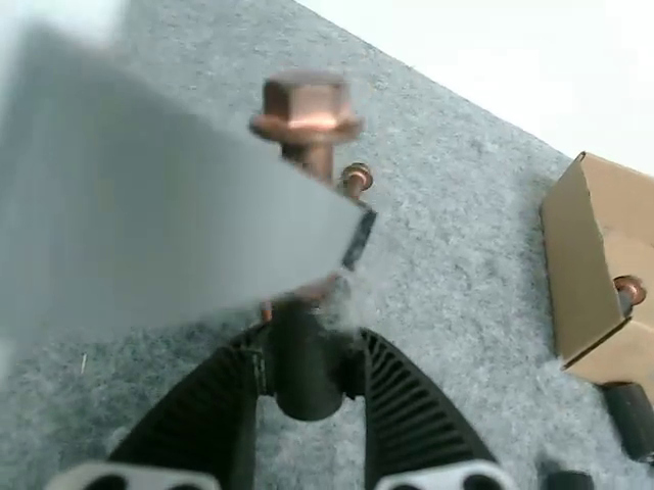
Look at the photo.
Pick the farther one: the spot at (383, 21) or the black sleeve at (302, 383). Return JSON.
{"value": "spot at (383, 21)"}

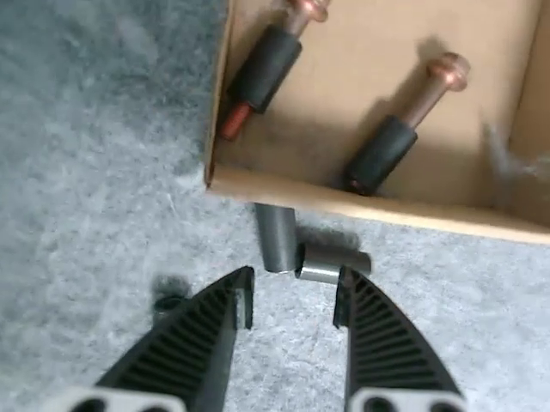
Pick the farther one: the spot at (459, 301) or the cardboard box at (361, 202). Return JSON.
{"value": "spot at (459, 301)"}

